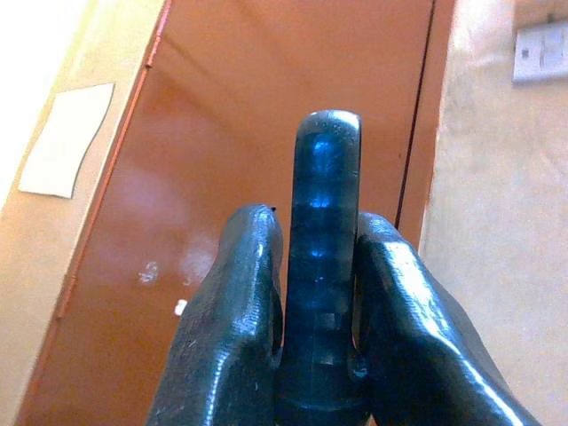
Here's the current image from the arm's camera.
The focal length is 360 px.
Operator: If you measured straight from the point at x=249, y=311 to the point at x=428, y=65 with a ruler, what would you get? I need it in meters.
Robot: 0.743 m or so.
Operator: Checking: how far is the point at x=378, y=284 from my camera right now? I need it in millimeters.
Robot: Close to 70 mm.
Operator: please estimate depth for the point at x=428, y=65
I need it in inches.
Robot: That's 26.9 in.
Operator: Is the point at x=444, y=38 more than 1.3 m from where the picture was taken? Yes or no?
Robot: no
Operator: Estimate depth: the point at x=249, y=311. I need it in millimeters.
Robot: That's 60 mm.
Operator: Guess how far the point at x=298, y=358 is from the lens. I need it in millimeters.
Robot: The camera is 73 mm from the point at x=298, y=358.
